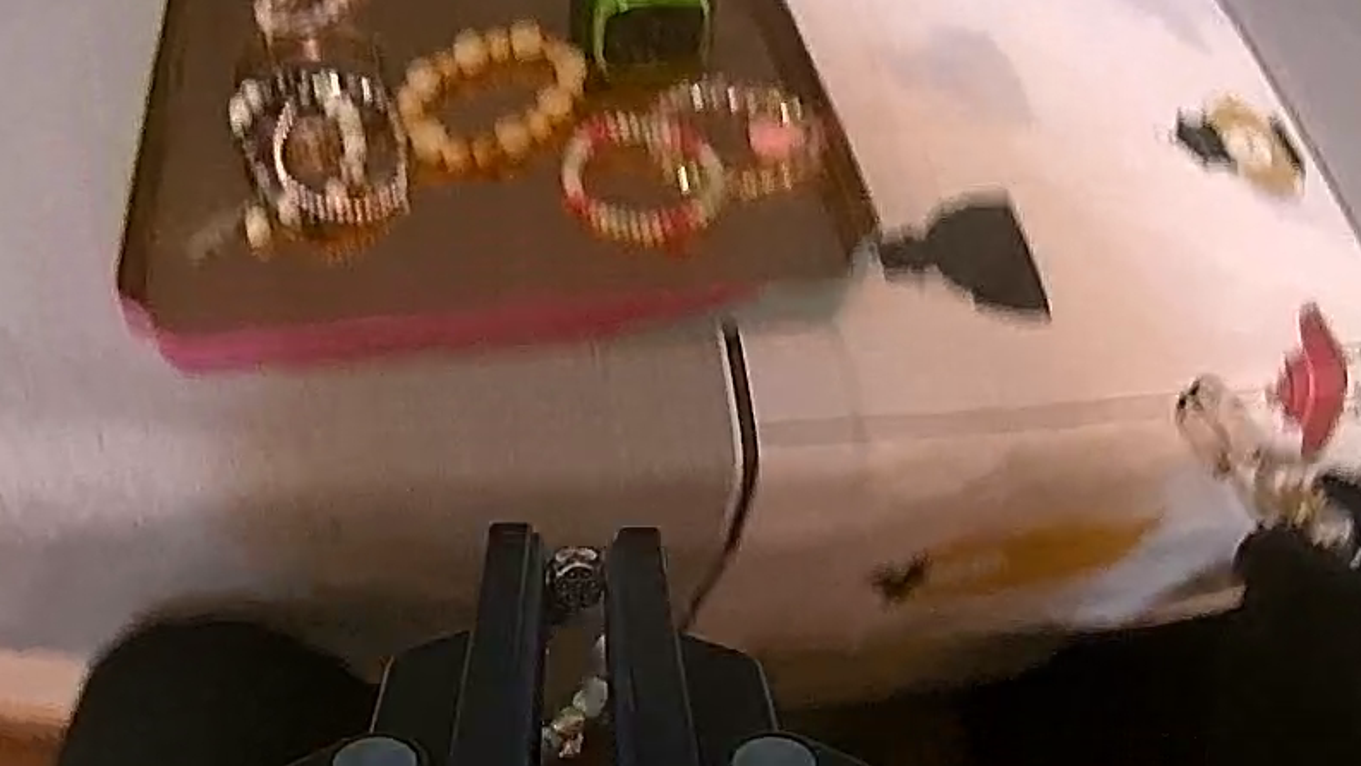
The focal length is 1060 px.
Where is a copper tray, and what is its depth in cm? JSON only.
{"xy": [484, 260], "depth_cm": 34.9}
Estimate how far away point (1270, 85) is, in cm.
45.5
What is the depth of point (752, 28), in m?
0.429
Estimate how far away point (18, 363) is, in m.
0.311
